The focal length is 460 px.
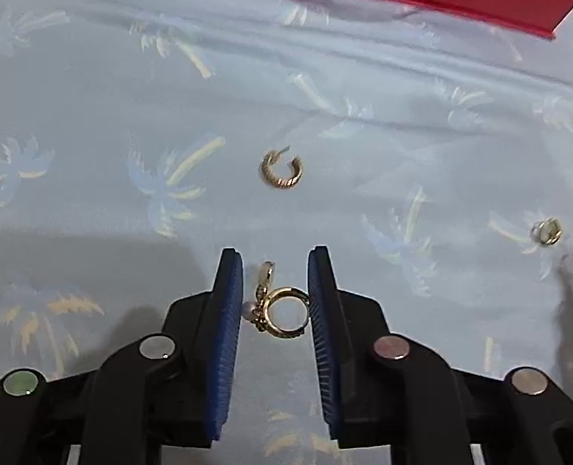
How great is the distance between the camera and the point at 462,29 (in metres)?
0.295

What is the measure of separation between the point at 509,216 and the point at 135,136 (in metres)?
0.194

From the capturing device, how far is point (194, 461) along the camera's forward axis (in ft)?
0.472

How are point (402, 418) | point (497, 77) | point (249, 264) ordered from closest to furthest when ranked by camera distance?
point (402, 418) → point (249, 264) → point (497, 77)

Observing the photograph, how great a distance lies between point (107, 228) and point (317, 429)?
4.40 inches

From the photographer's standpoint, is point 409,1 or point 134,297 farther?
point 409,1

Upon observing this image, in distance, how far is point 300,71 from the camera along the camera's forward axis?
0.234m

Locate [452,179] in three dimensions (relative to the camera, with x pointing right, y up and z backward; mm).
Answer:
(87, 25, -226)

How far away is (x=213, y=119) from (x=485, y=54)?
0.691 ft

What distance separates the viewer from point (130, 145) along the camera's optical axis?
19.1 centimetres

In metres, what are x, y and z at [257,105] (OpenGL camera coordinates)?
(-0.014, 0.062, -0.217)

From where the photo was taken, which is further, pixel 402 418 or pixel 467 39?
pixel 467 39

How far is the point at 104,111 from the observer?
0.643 ft

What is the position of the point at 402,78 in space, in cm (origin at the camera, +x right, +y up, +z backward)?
(6.9, 8.9, -25.1)

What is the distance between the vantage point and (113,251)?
0.557 ft

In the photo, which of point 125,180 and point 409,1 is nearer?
point 125,180

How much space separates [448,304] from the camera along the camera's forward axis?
0.635ft

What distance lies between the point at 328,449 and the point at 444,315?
0.251ft

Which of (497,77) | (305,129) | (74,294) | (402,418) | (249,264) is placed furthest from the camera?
(497,77)

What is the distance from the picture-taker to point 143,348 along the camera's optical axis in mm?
78

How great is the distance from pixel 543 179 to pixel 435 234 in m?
0.098

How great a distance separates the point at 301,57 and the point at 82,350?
18.7 centimetres

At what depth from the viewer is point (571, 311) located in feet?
0.679
